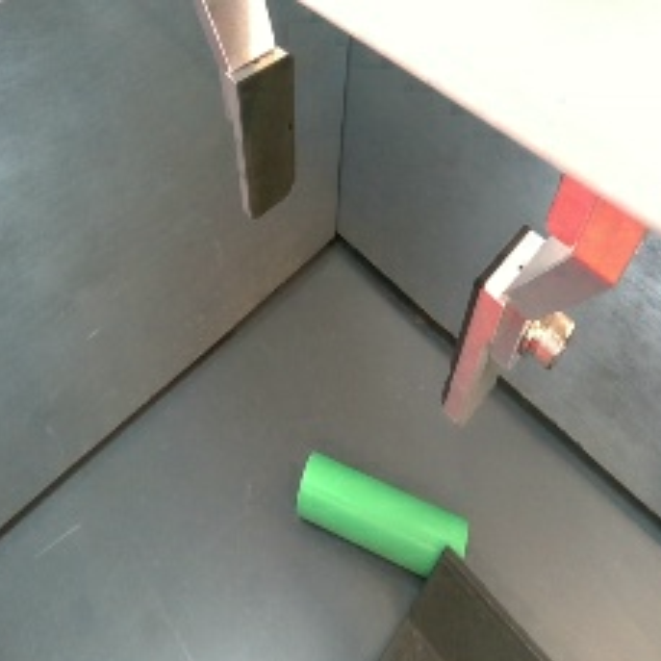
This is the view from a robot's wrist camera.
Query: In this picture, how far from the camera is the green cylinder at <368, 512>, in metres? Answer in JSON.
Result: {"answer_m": 0.27}
